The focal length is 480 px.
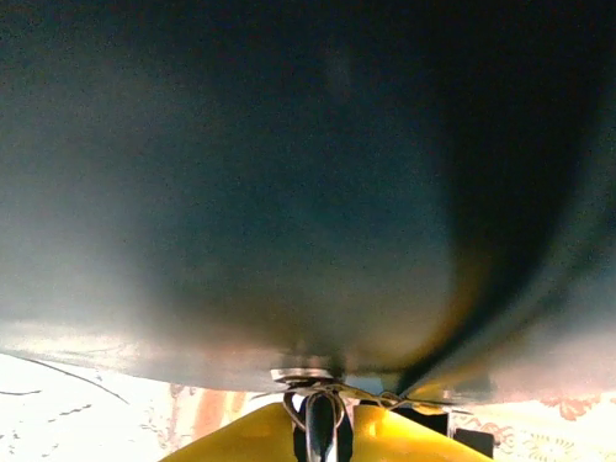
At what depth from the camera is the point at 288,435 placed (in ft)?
0.253

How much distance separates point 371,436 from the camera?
0.250ft

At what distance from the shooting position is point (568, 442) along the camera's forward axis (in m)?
0.535

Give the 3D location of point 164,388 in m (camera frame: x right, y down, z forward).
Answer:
(-0.052, 0.057, 0.172)

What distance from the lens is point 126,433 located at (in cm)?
15.0

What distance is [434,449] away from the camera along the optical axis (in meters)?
0.071

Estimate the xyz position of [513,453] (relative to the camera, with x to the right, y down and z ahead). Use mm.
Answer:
(239, 260, 539)

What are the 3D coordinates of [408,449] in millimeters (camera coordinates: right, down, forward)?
(15, 34, 72)

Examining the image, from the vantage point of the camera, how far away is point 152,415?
0.544 feet

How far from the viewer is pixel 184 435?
0.641 ft

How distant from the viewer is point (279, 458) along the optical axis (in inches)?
2.75

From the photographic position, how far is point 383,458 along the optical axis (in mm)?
70
